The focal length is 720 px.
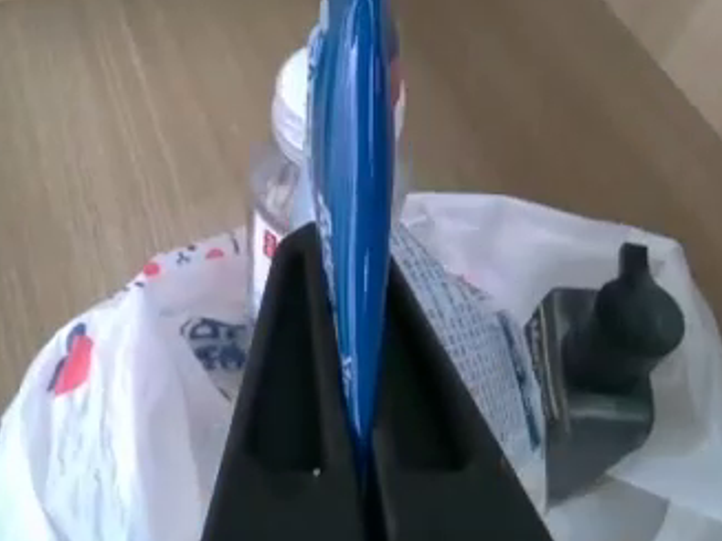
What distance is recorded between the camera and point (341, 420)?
8.4cm

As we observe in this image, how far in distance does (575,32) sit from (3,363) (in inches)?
17.66

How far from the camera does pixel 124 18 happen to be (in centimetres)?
50.7

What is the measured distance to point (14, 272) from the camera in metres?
0.39

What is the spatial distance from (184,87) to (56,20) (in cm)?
11.6

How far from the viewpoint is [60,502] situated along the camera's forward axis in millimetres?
249

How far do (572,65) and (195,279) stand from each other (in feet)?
1.12

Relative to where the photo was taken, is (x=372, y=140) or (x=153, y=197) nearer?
(x=372, y=140)

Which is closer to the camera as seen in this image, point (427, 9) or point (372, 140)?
point (372, 140)

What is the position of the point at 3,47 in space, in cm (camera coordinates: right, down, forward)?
(-24.9, -15.6, 47.9)

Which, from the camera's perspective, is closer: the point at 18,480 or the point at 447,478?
the point at 447,478

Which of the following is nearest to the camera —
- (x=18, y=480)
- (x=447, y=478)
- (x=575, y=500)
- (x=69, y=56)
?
(x=447, y=478)

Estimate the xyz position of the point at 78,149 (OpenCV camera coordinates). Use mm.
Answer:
(-179, -77, 441)

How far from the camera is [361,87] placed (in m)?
0.09

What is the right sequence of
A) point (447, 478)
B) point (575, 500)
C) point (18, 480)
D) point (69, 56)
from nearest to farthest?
point (447, 478)
point (18, 480)
point (575, 500)
point (69, 56)

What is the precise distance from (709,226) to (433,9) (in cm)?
24.1

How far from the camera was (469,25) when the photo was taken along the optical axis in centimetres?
54.3

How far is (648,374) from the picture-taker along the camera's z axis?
0.937ft

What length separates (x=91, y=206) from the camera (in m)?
0.42

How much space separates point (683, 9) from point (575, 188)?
0.14 m

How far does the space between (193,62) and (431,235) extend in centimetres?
23.0

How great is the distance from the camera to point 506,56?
1.739 ft

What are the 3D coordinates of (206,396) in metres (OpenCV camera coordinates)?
(-0.066, 0.054, 0.302)
